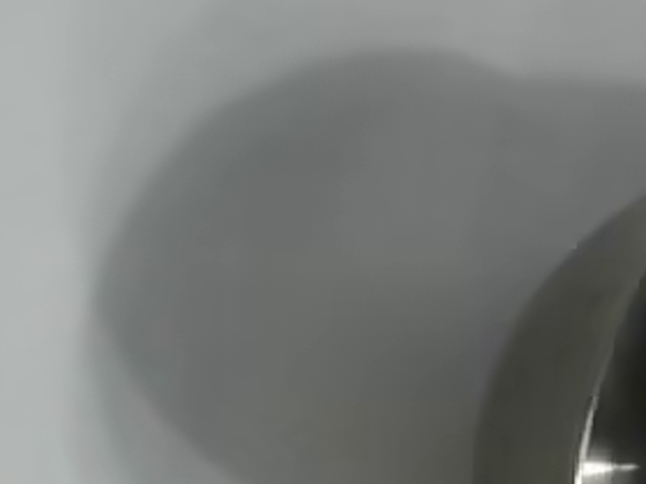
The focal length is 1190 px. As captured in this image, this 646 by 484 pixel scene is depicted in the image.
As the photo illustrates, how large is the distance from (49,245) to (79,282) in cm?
1.4

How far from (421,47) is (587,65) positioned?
70 mm

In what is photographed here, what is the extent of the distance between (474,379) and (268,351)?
0.077m

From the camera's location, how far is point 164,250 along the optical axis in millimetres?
360

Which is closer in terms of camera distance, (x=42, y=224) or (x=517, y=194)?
(x=42, y=224)

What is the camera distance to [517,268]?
1.358 ft

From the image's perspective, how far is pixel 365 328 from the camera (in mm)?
387

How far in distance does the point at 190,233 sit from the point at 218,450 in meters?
0.067

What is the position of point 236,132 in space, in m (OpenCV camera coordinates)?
(-0.027, -0.034, 0.375)

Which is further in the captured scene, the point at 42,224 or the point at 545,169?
the point at 545,169

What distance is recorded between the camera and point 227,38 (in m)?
0.377

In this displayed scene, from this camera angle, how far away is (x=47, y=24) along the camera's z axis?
0.350 m

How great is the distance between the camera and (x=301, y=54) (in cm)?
38.8

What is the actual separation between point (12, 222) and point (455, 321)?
150 mm

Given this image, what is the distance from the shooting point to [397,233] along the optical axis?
1.300 ft

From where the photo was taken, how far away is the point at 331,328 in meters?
0.382

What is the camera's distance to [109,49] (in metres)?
0.358

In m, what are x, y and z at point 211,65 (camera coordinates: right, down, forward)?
(-0.034, -0.054, 0.373)

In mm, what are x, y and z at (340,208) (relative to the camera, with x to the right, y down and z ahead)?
(6, -11, 388)

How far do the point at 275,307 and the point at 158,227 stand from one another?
45 mm
